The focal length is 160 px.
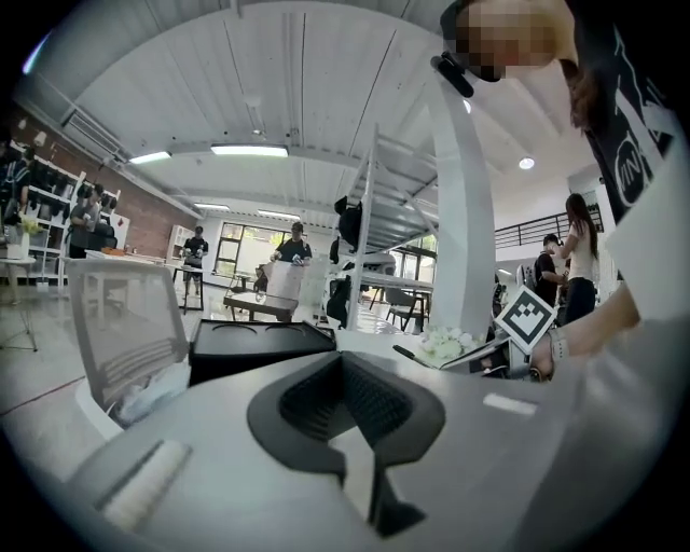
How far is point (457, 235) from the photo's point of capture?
0.708 m

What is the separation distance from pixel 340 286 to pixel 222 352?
0.685 m

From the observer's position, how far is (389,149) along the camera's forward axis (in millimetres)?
922

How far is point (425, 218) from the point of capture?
88.2cm

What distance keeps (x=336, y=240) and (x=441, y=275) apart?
3.523ft

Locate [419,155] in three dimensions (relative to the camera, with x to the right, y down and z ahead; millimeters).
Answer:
(566, -831, 938)

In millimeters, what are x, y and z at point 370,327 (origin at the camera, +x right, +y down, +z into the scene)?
(260, 471, 1343)

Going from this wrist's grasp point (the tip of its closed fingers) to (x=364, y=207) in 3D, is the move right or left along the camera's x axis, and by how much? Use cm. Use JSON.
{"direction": "right", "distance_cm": 12.4}

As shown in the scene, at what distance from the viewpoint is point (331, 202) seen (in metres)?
4.061

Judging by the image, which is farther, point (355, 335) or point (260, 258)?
point (260, 258)

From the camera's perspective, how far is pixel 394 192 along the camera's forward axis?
1442 millimetres

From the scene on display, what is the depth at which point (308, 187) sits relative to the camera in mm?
3441

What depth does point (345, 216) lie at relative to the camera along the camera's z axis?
2.768 ft

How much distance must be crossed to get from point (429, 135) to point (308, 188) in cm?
270.4

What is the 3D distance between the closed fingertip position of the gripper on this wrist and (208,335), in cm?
25.5

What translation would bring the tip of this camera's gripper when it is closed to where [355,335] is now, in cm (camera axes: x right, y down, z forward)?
(5.2, 19.6, 50.2)

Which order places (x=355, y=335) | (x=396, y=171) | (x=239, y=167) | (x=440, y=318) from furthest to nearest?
(x=239, y=167), (x=396, y=171), (x=440, y=318), (x=355, y=335)

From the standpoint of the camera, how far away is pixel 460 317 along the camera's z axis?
62.0 cm

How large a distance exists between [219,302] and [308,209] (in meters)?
3.370

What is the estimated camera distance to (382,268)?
4.406 ft

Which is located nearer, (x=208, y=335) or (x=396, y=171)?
(x=208, y=335)

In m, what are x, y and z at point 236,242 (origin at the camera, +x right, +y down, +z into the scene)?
(-3.346, -0.992, 4.704)

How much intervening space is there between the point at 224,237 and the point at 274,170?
123.65 inches

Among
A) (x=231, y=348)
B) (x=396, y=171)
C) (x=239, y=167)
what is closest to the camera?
(x=231, y=348)

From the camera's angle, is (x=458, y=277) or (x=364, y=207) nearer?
(x=458, y=277)

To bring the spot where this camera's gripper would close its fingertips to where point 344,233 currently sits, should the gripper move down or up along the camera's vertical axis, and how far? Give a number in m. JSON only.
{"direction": "up", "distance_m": 0.264}

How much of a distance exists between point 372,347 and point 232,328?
0.415m
